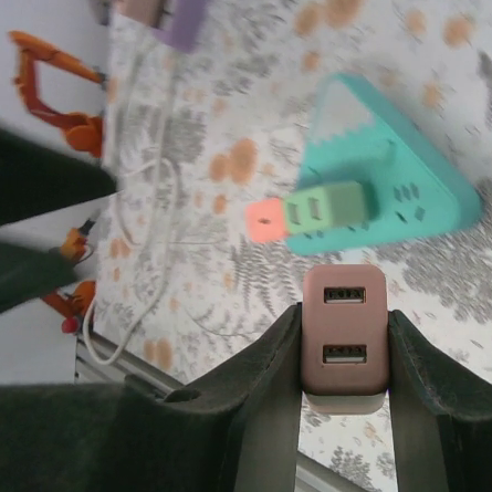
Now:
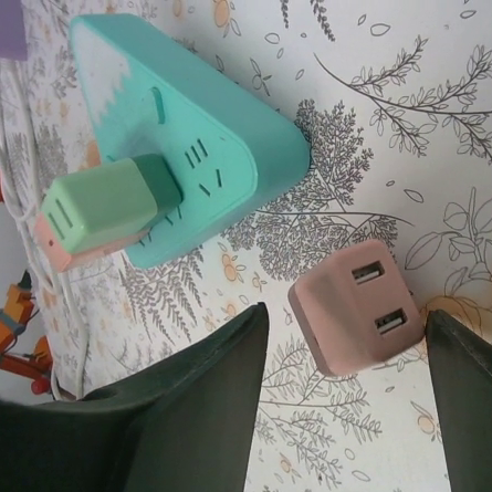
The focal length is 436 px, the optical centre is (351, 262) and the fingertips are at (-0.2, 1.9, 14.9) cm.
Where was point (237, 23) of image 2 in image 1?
[443, 110]
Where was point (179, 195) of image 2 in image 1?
[374, 213]
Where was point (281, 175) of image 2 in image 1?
[464, 224]
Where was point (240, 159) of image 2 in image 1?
[447, 208]
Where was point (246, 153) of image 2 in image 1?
[454, 206]
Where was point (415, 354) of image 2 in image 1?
out of view
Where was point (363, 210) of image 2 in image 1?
out of view
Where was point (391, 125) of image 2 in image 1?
out of view
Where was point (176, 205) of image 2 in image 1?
[369, 220]
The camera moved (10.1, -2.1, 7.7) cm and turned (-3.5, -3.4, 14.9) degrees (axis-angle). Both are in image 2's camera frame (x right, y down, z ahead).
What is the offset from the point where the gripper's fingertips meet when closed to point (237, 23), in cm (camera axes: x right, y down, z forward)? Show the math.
In image 1: (443, 110)
Lens distortion: small
With the camera's turn undone = (443, 110) rotated by (3.5, 3.4, -14.9) degrees = (425, 55)
Parallax in x = 425 − 237 = 188 px
Pixels from centre = 425 − 351 = 74 px
Depth = (focal length × move right − pixels from centre × move ahead) ÷ parallax = (436 × 10.1 − 74 × 7.7) ÷ 188 = (4403.6 − 569.8) ÷ 188 = 3833.8 ÷ 188 = 20.4 cm
Right of the camera = (x − centre x) × depth ÷ focal length = (237 − 351) × 20.4 ÷ 436 = -5.3 cm
Down from the camera = (y − centre y) × depth ÷ focal length = (23 − 262) × 20.4 ÷ 436 = -11.2 cm
Offset = (right, down, depth) − fingertips = (-5.3, -11.2, 20.4) − (-0.2, 1.9, 14.9) = (-5.1, -13.1, 5.5) cm
Between the fingers? no
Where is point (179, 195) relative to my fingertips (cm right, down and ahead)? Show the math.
In image 1: (374, 213)
Lens distortion: small
With the camera's turn undone = (374, 213) rotated by (3.5, 3.4, -14.9) degrees = (383, 178)
Parallax in x = 383 − 179 = 204 px
Pixels from centre = 383 − 351 = 32 px
Depth = (focal length × move right − pixels from centre × move ahead) ÷ parallax = (436 × 10.1 − 32 × 7.7) ÷ 204 = (4403.6 − 246.4) ÷ 204 = 4157.2 ÷ 204 = 20.4 cm
Right of the camera = (x − centre x) × depth ÷ focal length = (179 − 351) × 20.4 ÷ 436 = -8.0 cm
Down from the camera = (y − centre y) × depth ÷ focal length = (195 − 262) × 20.4 ÷ 436 = -3.1 cm
Offset = (right, down, depth) − fingertips = (-8.0, -3.1, 20.4) − (-0.2, 1.9, 14.9) = (-7.8, -5.0, 5.5) cm
Between the fingers? no
